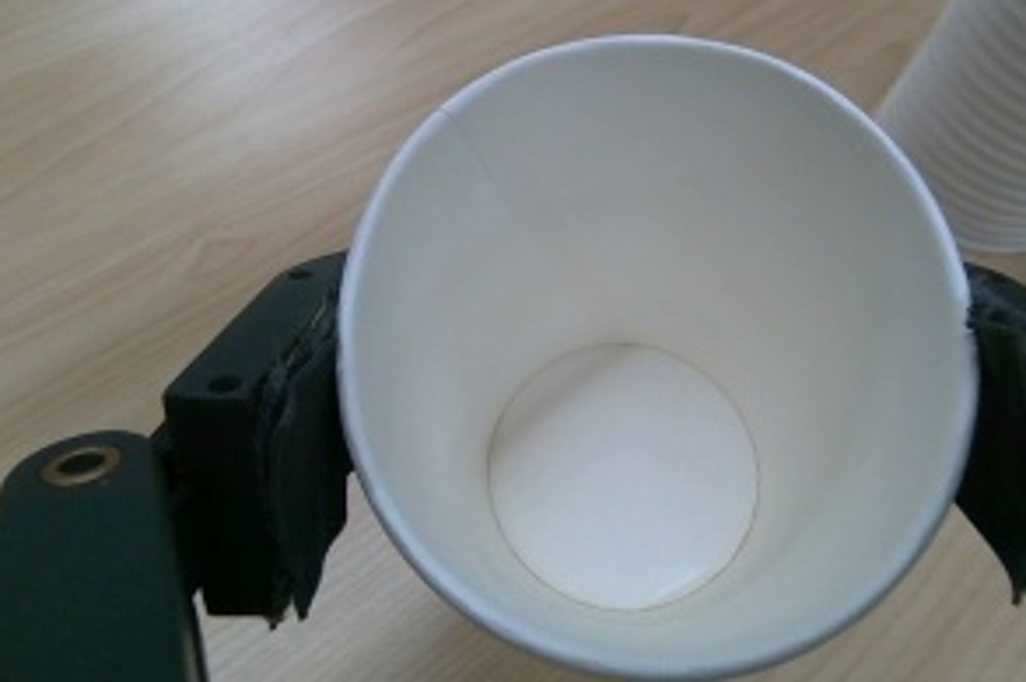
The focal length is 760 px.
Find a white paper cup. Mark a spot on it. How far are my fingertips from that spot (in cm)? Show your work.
Where the fingertips would meet: at (624, 304), depth ≈ 11.2 cm
White paper cup: at (656, 354), depth ≈ 15.5 cm
Forward = object depth - fingertip depth = 15.5 - 11.2 = 4.3 cm
Right of the fingertips ≈ 1.0 cm
Down from the fingertips ≈ 1.1 cm
Straight-line distance = sqrt(forward^2 + right^2 + down^2) = sqrt(4.3^2 + 1.0^2 + 1.1^2) = 4.5 cm
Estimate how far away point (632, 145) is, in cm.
10.5
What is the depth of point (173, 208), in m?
0.23
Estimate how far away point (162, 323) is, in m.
0.21
